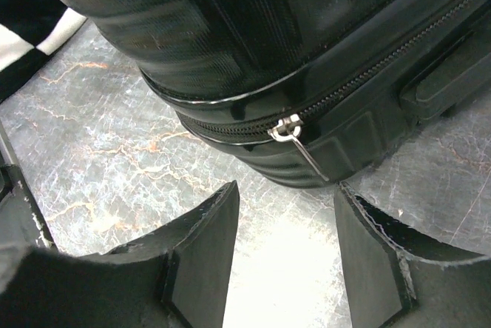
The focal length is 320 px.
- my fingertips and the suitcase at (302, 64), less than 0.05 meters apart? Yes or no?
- no
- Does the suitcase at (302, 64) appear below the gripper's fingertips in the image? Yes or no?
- no
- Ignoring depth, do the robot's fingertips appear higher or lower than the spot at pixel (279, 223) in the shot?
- higher
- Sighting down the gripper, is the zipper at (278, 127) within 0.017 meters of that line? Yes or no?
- no
